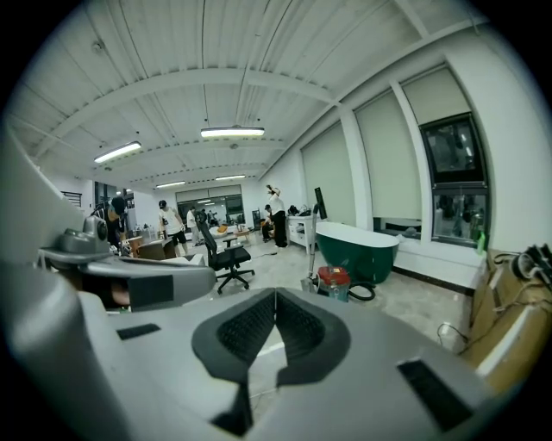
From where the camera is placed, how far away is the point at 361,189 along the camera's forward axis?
176.7 centimetres

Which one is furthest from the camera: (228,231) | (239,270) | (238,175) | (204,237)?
(228,231)

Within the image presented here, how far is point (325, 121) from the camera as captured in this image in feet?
6.691

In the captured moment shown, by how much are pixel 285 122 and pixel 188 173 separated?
3.747 meters

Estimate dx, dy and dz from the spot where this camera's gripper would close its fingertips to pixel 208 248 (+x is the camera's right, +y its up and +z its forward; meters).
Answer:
(-0.908, -0.308, 1.488)

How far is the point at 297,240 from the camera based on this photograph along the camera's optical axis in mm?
2929

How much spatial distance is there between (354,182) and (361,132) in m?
0.850

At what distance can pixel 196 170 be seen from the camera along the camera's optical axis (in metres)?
4.082

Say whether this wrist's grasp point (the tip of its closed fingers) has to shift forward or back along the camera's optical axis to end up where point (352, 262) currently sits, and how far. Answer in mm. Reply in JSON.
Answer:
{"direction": "forward", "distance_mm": 1337}

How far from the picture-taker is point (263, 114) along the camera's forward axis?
206.0cm

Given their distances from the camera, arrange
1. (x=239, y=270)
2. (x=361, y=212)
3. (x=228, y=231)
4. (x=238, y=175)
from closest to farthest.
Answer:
(x=361, y=212)
(x=239, y=270)
(x=238, y=175)
(x=228, y=231)

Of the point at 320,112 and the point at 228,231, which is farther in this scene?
the point at 228,231

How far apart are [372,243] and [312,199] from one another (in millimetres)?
1880

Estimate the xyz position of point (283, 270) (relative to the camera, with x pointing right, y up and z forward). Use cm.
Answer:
(10.1, -80.0, 205.9)

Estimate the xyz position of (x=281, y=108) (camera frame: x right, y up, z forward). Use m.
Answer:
(0.082, 2.087, 1.967)

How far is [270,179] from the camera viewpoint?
16.954 feet

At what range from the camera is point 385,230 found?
1881 millimetres

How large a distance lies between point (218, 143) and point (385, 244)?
371.1 centimetres

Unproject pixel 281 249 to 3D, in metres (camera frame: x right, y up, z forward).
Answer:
(0.107, -0.676, 3.096)

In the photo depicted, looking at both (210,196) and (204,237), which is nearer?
(204,237)

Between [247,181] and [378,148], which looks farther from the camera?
[247,181]

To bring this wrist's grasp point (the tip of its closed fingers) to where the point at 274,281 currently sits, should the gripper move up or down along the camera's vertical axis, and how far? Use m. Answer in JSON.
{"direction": "down", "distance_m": 0.797}

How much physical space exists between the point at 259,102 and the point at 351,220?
8.623 ft

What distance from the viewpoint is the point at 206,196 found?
183.20 inches

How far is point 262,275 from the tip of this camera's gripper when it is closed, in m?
2.038

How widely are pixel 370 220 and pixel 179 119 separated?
144.04 inches

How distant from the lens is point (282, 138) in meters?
3.095
